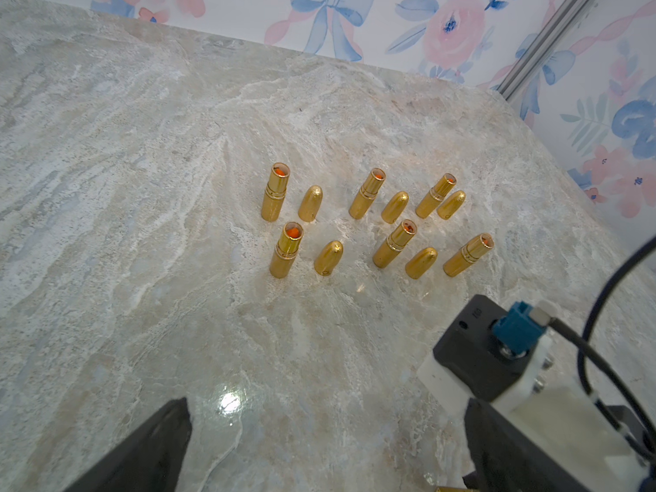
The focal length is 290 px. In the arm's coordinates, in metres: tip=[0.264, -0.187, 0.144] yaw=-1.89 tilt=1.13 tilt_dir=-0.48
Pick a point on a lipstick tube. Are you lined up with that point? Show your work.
Lipstick tube: pixel (405, 231)
Going straight down, the gripper lands at: (265, 443)
Gap right in the image ≈ 0.100 m
Gap up in the image ≈ 0.151 m
Image right, in the arm's axes = (cos(yaw), sin(yaw)) = (cos(-1.89), sin(-1.89)) = (-0.314, -0.949)
Image up, in the arm's axes = (-sin(yaw), cos(yaw)) = (0.949, -0.314)
Move = gap right × image right + gap up × image up = 0.100 × (-0.314, -0.949) + 0.151 × (0.949, -0.314) = (0.112, -0.142) m
Goal = tip + move = (0.264, -0.187) + (0.112, -0.142) = (0.376, -0.329) m
Length of the move = √(0.112² + (-0.142)²) = 0.181 m
Lined up (within 0.02 m)? 0.181 ≥ 0.02, so no
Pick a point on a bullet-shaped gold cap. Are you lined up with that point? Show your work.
Bullet-shaped gold cap: pixel (329, 257)
Going straight down, the gripper lands at: (265, 443)
Gap right in the image ≈ 0.037 m
Gap up in the image ≈ 0.131 m
Image right, in the arm's axes = (cos(yaw), sin(yaw)) = (cos(-1.89), sin(-1.89)) = (-0.314, -0.949)
Image up, in the arm's axes = (-sin(yaw), cos(yaw)) = (0.949, -0.314)
Move = gap right × image right + gap up × image up = 0.037 × (-0.314, -0.949) + 0.131 × (0.949, -0.314) = (0.113, -0.076) m
Goal = tip + move = (0.264, -0.187) + (0.113, -0.076) = (0.377, -0.263) m
Length of the move = √(0.113² + (-0.076)²) = 0.136 m
Lined up (within 0.02 m)? 0.136 ≥ 0.02, so no
